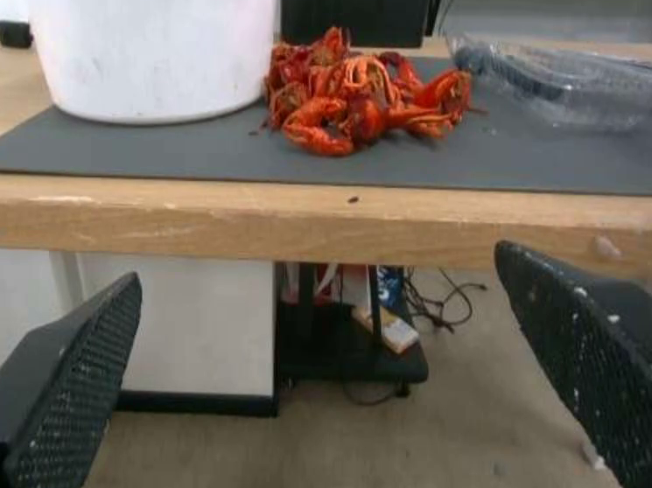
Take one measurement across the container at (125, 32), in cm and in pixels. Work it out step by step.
Actual size ≈ 18.3 cm
Edges: (31, 29), (273, 38)
Size in pixels = sqrt((273 - 31)^2 + (38 - 29)^2) = 242 px
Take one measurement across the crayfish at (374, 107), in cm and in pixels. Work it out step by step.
Actual size ≈ 14.6 cm
Edges: (268, 71), (446, 132)
Size in pixels = sqrt((446 - 268)^2 + (132 - 71)^2) = 188 px
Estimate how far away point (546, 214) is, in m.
0.216
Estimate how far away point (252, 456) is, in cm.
105.9
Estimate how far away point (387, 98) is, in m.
0.334
